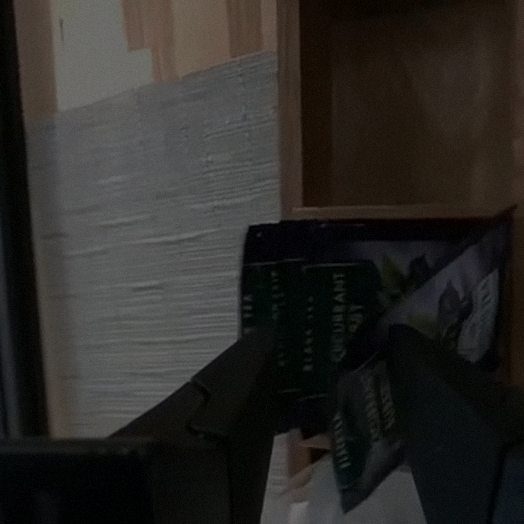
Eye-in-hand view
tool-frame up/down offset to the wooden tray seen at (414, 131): up 4.3 centimeters
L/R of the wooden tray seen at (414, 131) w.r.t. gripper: right
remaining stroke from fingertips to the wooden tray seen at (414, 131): 8.9 centimeters
